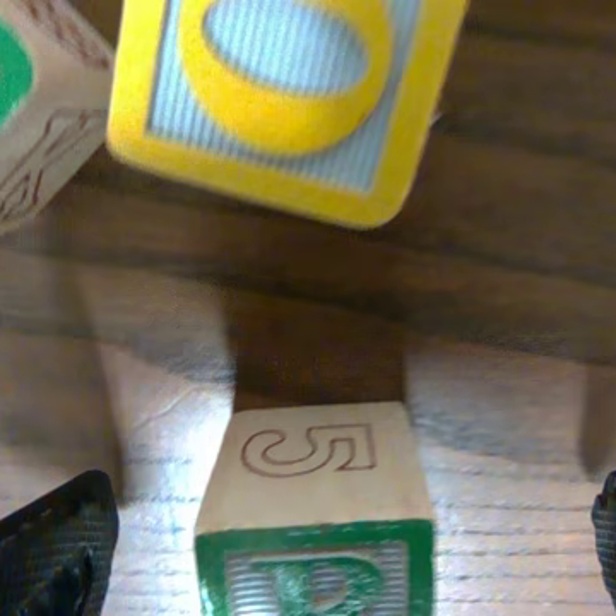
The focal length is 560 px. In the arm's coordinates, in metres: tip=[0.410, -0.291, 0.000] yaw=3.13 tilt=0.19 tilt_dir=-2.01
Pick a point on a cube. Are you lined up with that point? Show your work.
Cube: pixel (315, 527)
Spot straight below the gripper: (343, 487)
Gap right in the image ≈ -0.005 m
Gap up in the image ≈ 0.015 m (as if seen from straight overhead; perspective puts the point's pixel below the landing spot)
Image right, in the arm's axes = (cos(yaw), sin(yaw)) = (cos(3.13), sin(3.13)) = (-1.000, 0.012)
Image up, in the arm's axes = (-sin(yaw), cos(yaw)) = (-0.012, -1.000)
Move = gap right × image right + gap up × image up = -0.005 × (-1.000, 0.012) + 0.015 × (-0.012, -1.000) = (0.005, -0.015) m
Target = tip + move = (0.410, -0.291) + (0.005, -0.015) = (0.415, -0.306) m
Length of the move = √(0.005² + (-0.015)²) = 0.016 m
Lined up (within 0.02 m)? 0.016 < 0.02, so yes
